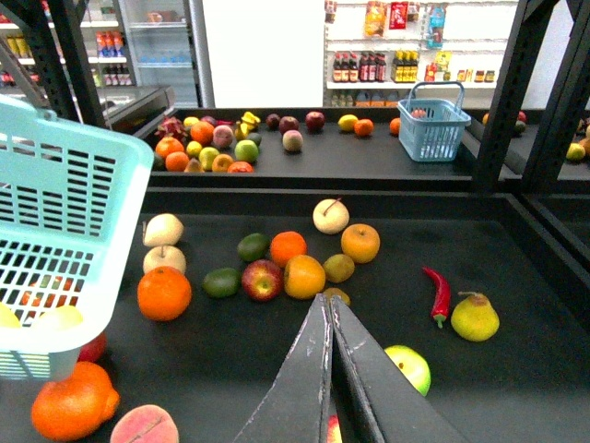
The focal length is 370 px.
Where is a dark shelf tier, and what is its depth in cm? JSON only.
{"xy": [516, 387], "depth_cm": 55.9}
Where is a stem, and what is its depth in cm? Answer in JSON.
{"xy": [336, 201], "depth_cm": 93.2}
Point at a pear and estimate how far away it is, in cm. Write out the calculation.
Location: (475, 317)
Endpoints: (475, 292), (475, 341)
Apparent size = 341 - 292 = 49 px
Physical size ≈ 8.4 cm
Distance = focal length * physical size / apparent size = 370 * 8.4 / 49 = 63.4 cm
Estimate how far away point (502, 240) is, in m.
0.895
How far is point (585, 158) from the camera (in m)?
1.385
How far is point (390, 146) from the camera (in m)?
1.544
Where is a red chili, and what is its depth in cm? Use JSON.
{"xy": [440, 293], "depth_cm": 70.1}
